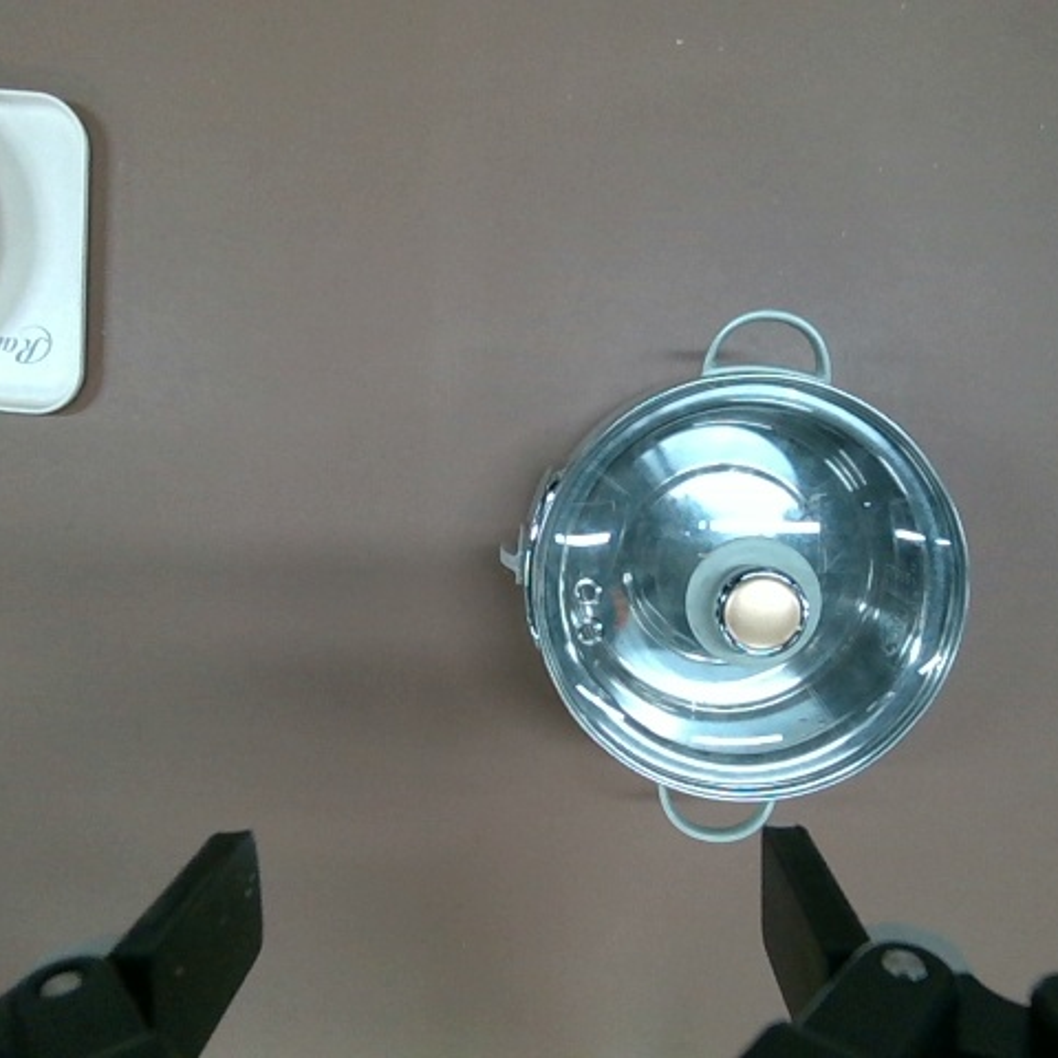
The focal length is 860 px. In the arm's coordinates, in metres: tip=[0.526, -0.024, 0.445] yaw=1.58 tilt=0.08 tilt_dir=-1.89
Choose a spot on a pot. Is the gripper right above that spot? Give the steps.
Pot: pixel (741, 563)
Where the gripper would land: (584, 582)
Gap right in the picture ≈ 0.082 m
Gap up in the picture ≈ 0.017 m
Picture right, in the arm's axes = (cos(yaw), sin(yaw)) = (cos(1.58), sin(1.58)) = (-0.009, 1.000)
Picture up, in the arm's axes = (-sin(yaw), cos(yaw)) = (-1.000, -0.009)
Move = gap right × picture right + gap up × picture up = 0.082 × (-0.009, 1.000) + 0.017 × (-1.000, -0.009) = (-0.018, 0.082) m
Goal = tip + move = (0.526, -0.024) + (-0.018, 0.082) = (0.508, 0.058) m
Length of the move = √((-0.018)² + 0.082²) = 0.084 m
Lined up (within 0.02 m)? 0.084 ≥ 0.02, so no
